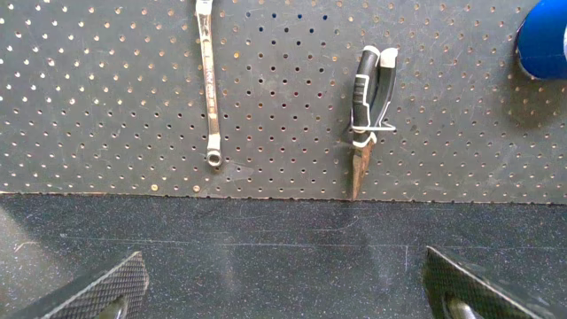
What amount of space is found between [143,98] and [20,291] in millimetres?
208

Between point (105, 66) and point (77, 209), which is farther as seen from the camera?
point (77, 209)

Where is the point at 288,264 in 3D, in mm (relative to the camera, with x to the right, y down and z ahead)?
(11, 101, 277)

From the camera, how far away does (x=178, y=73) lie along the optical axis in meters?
0.307

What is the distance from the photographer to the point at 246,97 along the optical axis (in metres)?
0.317

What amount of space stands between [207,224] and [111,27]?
0.751ft

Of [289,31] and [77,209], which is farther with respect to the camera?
[77,209]

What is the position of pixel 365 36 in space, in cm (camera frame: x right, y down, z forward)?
(9.1, -12.7, 29.4)

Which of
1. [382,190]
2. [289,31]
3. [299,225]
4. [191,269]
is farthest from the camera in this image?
[382,190]

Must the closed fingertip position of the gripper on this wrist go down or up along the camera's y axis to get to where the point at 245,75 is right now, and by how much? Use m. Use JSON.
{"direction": "up", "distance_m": 0.126}

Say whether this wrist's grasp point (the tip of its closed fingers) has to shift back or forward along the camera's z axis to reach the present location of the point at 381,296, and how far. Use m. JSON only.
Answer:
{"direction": "forward", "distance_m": 0.154}

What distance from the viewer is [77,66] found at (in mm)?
304

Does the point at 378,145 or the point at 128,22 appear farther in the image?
the point at 378,145

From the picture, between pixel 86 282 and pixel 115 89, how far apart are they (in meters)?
0.291

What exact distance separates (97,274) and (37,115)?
1.121ft

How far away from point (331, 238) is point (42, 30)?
1.217ft

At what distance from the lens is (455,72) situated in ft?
1.007

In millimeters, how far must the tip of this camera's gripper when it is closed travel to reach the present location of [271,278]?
182

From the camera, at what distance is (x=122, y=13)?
11.26 inches

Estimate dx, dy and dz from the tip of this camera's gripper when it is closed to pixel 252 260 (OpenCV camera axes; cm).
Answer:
(-2.4, 6.2, 18.5)

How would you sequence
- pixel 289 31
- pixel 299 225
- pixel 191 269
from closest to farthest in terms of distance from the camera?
1. pixel 191 269
2. pixel 289 31
3. pixel 299 225

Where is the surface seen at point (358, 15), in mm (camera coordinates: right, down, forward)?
(82, -146, 287)

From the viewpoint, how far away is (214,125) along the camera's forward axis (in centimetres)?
32.0

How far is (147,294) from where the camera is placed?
247 mm

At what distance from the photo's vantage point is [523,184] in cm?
35.4

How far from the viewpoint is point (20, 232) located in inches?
11.90

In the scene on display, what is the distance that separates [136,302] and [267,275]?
7.29 inches
